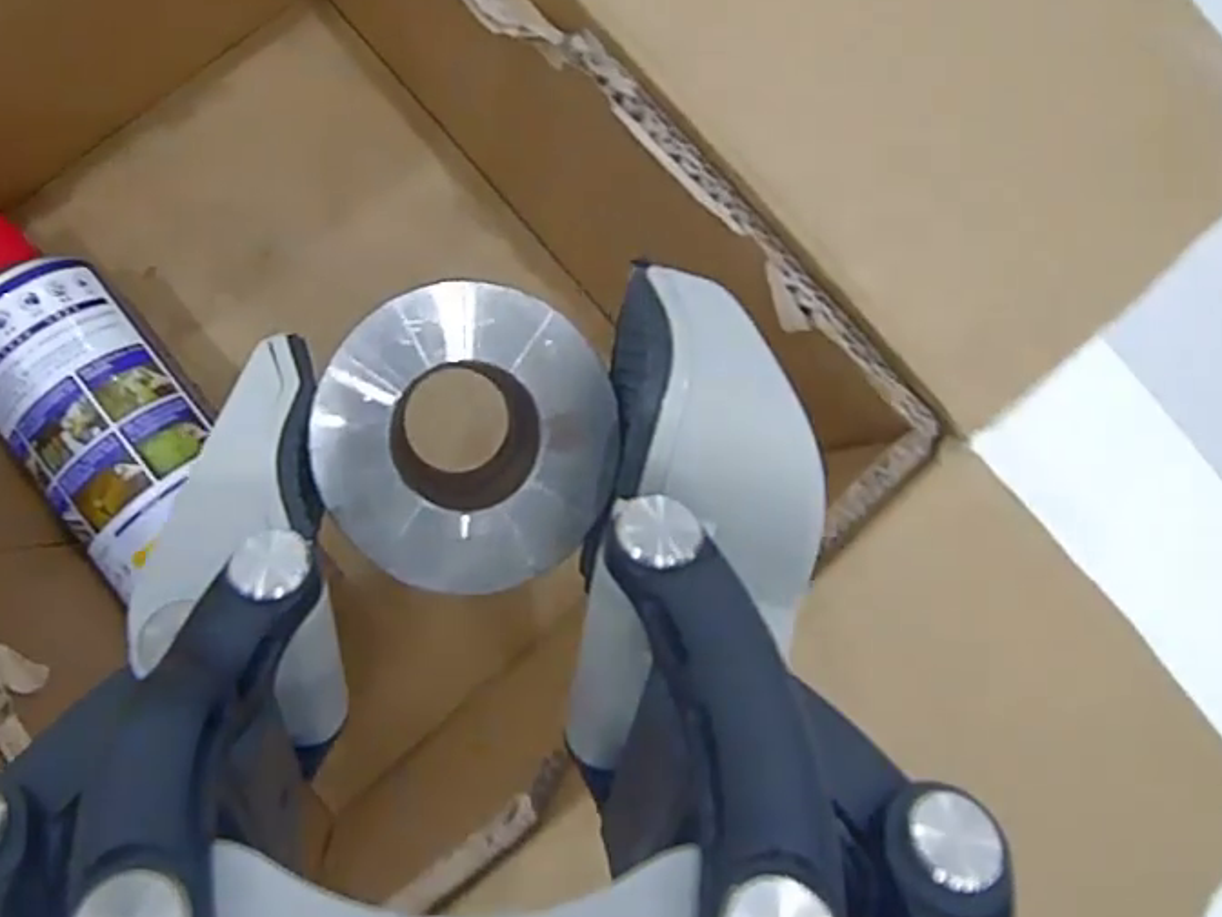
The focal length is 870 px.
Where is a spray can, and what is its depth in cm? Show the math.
Pixel: (59, 366)
Edge pixels: (3, 437), (144, 335)
Apparent size = √((144 − 3)² + (437 − 335)²) = 174 px
Real size ≈ 5.9 cm
Distance from the camera = focal length × real size / apparent size = 870 × 5.9 / 174 = 29.5 cm
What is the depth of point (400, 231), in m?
0.384
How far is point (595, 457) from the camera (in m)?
0.106
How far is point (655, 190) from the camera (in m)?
0.255
